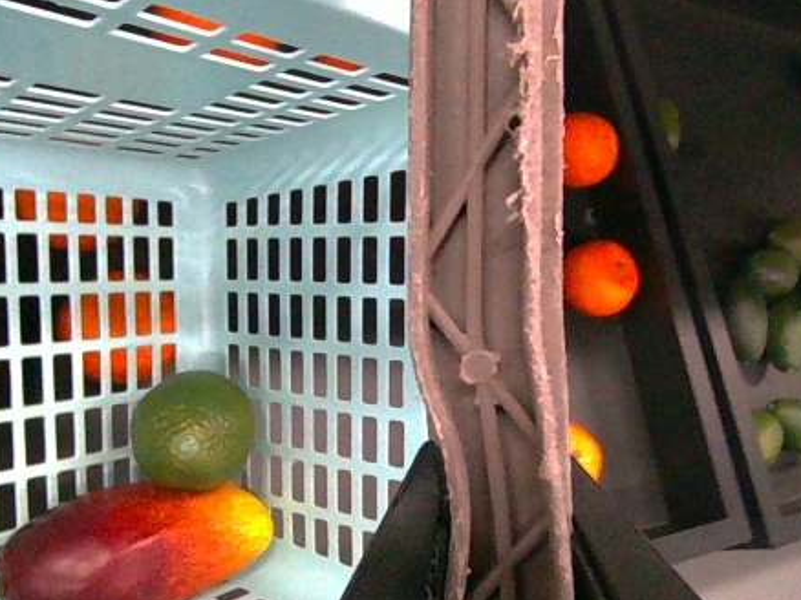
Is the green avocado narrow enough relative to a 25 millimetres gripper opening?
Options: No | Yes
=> No
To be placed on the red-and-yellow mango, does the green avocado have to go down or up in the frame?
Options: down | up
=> down
